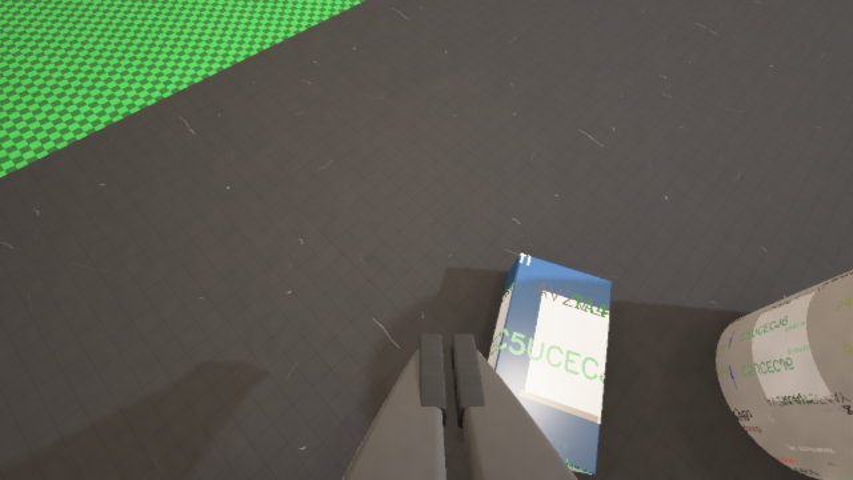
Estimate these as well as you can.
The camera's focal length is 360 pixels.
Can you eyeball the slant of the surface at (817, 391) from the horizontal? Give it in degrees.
88 deg
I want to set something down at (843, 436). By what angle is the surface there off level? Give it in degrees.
87 deg
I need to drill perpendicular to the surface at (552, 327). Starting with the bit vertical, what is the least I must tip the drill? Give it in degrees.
0 deg
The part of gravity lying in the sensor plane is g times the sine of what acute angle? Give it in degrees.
28 deg
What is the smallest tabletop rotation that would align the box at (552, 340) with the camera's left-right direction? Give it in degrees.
72 deg
